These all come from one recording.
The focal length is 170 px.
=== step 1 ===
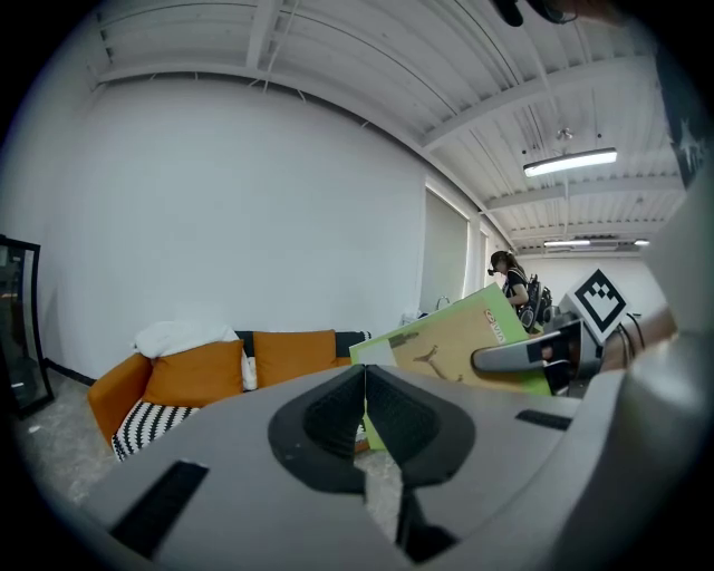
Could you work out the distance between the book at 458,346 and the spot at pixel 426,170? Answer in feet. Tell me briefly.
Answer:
Best guess: 8.1 ft.
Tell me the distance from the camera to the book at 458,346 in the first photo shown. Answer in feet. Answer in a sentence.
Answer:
I'd estimate 0.6 ft.
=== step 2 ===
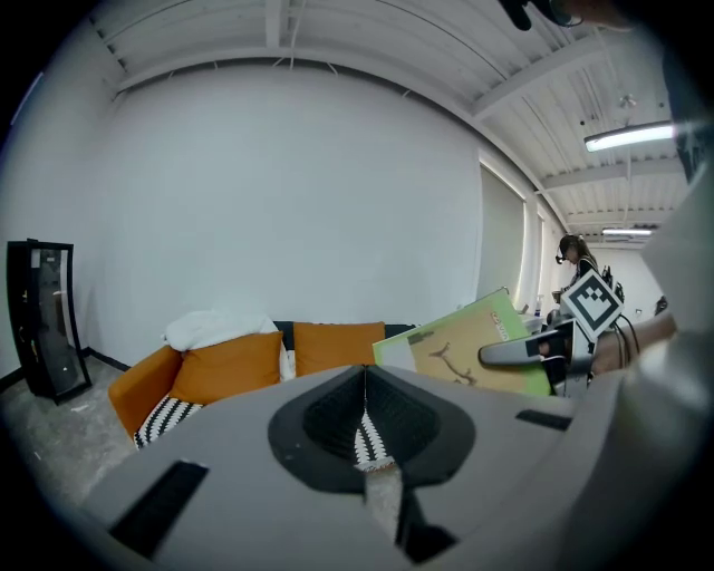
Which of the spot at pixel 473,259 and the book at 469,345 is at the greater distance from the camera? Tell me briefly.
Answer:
Looks like the spot at pixel 473,259.
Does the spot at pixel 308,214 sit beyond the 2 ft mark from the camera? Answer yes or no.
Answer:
yes
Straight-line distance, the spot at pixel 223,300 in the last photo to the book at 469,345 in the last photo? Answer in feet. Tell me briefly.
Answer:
Close to 3.8 ft.
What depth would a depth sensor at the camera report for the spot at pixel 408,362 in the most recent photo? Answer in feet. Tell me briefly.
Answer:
Roughly 0.8 ft.
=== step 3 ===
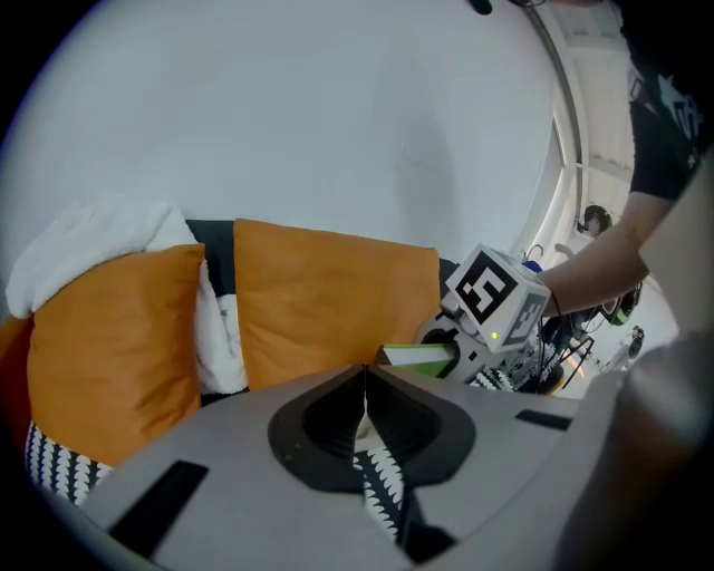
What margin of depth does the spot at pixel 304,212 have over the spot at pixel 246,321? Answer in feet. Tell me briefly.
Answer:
Something like 0.5 ft.
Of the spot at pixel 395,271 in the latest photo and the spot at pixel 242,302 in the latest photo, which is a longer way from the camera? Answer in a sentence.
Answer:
I'd go with the spot at pixel 395,271 in the latest photo.
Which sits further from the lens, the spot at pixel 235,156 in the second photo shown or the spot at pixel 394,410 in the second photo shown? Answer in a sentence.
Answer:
I think the spot at pixel 235,156 in the second photo shown.
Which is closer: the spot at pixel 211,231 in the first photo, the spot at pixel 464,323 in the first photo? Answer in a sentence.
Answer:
It's the spot at pixel 464,323 in the first photo.
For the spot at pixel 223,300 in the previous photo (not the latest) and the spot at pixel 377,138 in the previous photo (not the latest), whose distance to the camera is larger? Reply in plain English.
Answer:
The spot at pixel 377,138 in the previous photo (not the latest), I'd say.
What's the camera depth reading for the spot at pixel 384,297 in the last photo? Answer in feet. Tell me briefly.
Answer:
Depth: 1.2 ft.
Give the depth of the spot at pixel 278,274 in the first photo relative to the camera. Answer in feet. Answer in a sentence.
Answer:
I'd estimate 3.5 ft.
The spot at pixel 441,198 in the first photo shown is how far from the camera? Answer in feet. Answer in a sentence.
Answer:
Its depth is about 7.6 ft.
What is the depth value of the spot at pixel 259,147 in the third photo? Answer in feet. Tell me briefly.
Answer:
About 0.9 ft.
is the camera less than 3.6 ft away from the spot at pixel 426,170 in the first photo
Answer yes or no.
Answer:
no
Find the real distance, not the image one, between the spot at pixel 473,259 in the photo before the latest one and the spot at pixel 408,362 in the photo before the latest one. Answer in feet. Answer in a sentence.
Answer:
I'd say 5.0 ft.
